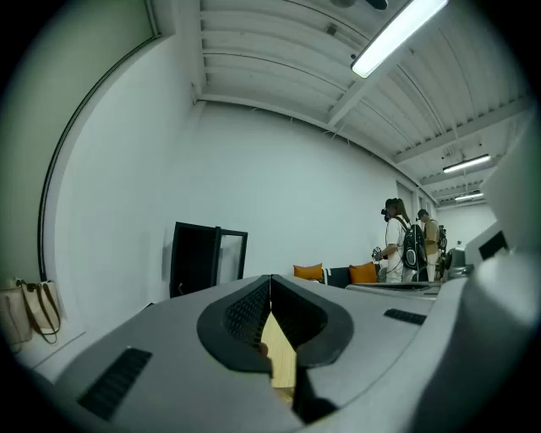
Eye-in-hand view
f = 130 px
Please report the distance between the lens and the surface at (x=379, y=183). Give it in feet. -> 6.5 feet
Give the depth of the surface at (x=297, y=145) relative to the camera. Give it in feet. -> 5.3 feet
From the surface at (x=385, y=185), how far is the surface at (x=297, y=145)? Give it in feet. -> 6.8 feet
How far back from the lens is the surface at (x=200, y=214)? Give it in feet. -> 4.1 feet
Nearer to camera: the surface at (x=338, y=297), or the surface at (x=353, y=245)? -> The surface at (x=338, y=297)
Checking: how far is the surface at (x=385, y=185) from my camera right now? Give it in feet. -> 6.7 feet
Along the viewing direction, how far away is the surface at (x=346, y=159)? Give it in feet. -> 6.0 feet
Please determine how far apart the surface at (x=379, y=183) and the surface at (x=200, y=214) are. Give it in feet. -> 9.9 feet
